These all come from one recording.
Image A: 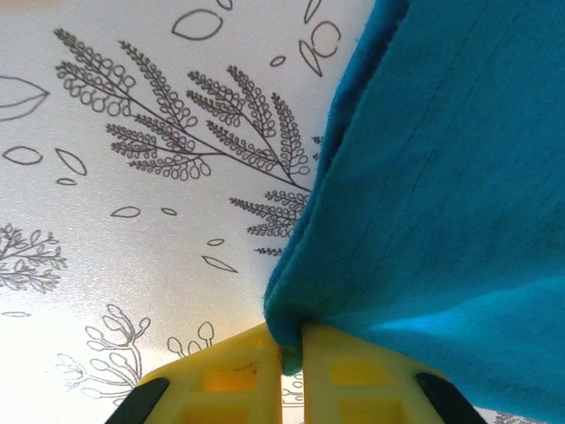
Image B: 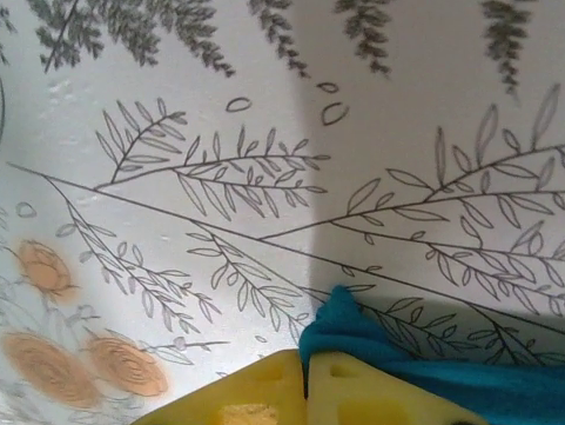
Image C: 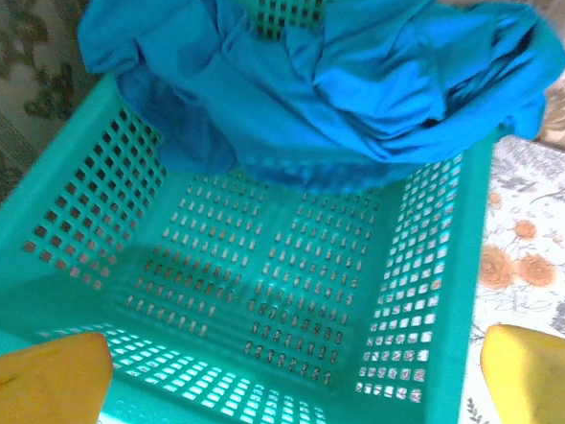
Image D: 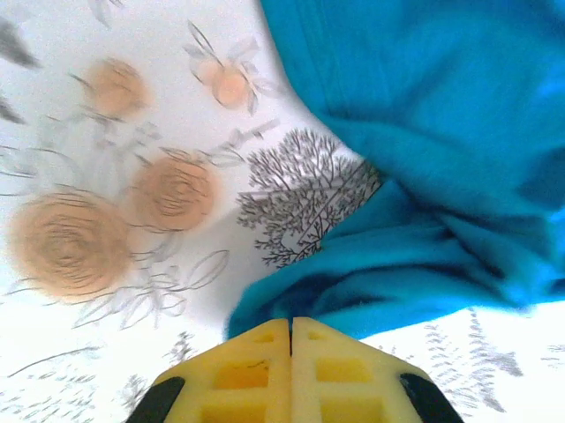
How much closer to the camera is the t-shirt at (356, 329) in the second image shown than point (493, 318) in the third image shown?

206 millimetres.

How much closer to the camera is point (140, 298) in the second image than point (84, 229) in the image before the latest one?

134 millimetres.

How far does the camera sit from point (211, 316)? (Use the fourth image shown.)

133 millimetres.

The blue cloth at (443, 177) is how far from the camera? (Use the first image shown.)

78 millimetres.

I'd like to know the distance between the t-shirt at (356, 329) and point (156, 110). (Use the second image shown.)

58 millimetres.

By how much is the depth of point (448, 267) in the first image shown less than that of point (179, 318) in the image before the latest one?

199 millimetres.

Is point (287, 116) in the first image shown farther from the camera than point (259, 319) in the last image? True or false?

False.

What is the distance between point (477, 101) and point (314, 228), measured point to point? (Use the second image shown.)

37 millimetres.

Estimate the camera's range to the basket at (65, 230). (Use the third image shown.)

243 millimetres.

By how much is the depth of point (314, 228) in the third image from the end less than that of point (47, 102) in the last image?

25 millimetres.

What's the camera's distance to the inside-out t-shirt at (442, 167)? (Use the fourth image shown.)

125 millimetres.

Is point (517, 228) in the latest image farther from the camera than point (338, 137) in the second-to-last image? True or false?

False.

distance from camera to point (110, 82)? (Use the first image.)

63 millimetres.

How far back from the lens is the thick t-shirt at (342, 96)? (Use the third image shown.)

250 millimetres.

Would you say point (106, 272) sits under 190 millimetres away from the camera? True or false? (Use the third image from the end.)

True.

